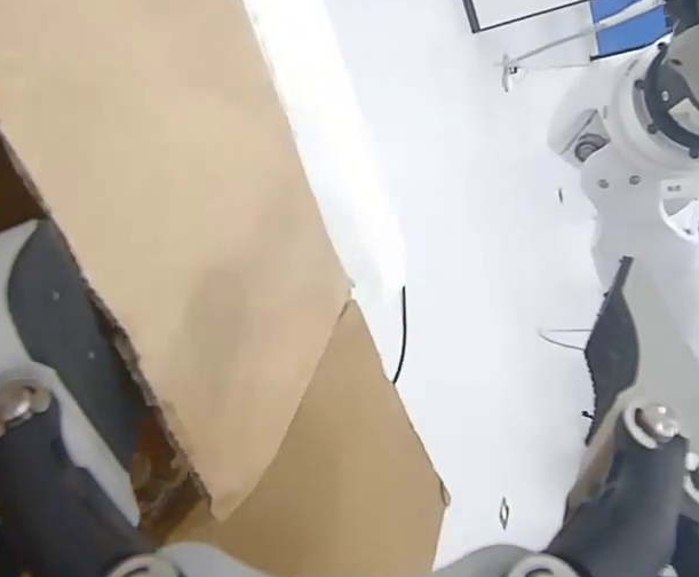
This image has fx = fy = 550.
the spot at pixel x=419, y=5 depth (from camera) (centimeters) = 212
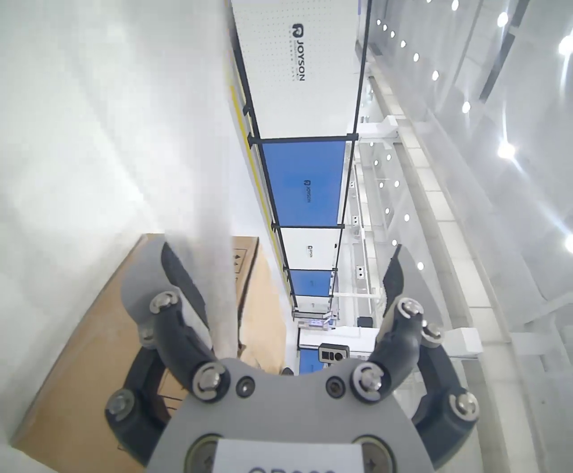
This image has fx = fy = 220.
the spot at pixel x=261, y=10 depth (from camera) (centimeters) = 138
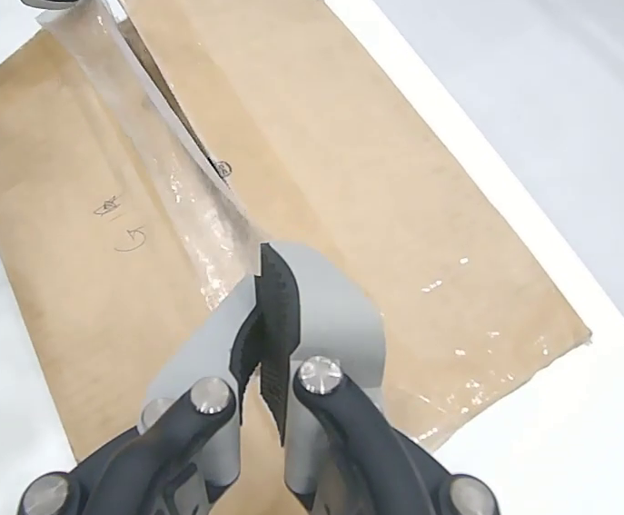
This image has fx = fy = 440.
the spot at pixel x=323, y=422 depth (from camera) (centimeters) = 8
